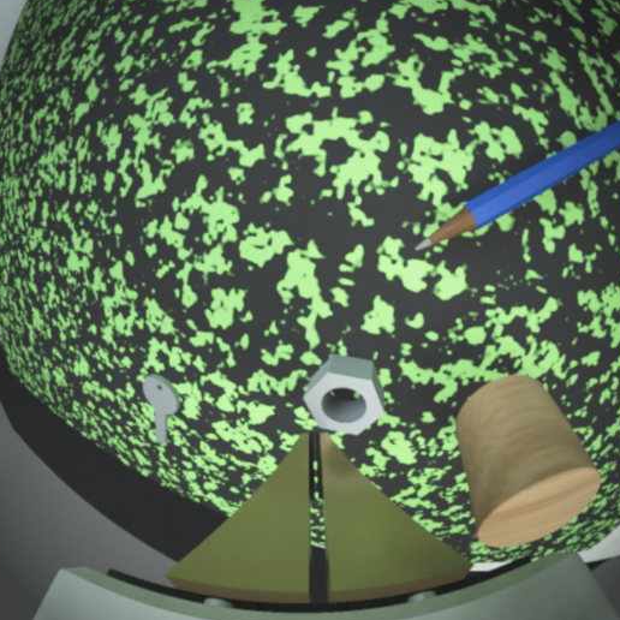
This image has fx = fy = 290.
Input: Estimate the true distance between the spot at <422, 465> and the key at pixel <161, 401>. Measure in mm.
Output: 137 millimeters
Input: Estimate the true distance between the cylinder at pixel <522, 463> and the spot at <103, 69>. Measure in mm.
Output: 233 millimeters
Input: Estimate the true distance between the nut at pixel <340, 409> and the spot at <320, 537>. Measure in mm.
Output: 131 millimeters
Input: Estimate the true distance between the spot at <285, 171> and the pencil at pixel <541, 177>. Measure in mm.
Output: 83 millimeters
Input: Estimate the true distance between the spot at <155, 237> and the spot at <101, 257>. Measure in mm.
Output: 41 millimeters
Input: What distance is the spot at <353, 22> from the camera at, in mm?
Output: 65 millimeters
